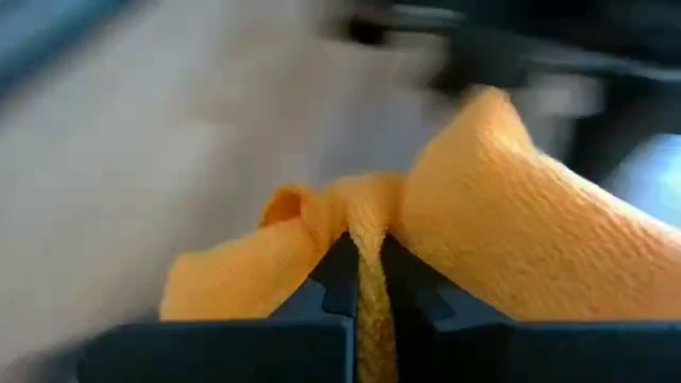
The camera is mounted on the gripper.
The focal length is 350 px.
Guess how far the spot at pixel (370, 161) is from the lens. I'd estimate 16.4 cm.
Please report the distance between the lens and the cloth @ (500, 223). Somewhere near 9.3 cm.
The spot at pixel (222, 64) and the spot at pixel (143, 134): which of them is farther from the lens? The spot at pixel (222, 64).
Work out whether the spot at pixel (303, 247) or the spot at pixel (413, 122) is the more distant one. I'd go with the spot at pixel (413, 122).
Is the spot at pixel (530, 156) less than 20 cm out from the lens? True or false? true
